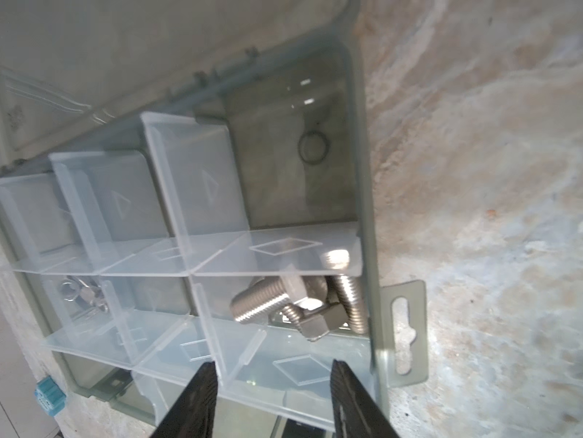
Tell me whether the bolt at (347, 285) sits left of the fingers.
no
Compute the distance along the gripper's forward axis from the finger tips to the bolt at (347, 285).
~4cm
